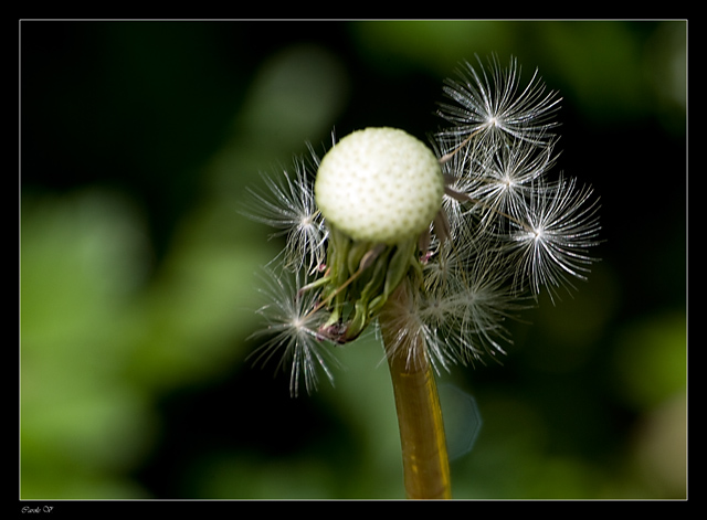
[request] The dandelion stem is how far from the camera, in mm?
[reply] 104 millimetres
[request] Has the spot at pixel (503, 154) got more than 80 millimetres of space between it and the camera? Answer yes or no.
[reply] yes
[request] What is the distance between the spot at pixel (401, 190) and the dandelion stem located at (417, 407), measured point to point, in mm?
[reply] 20 millimetres
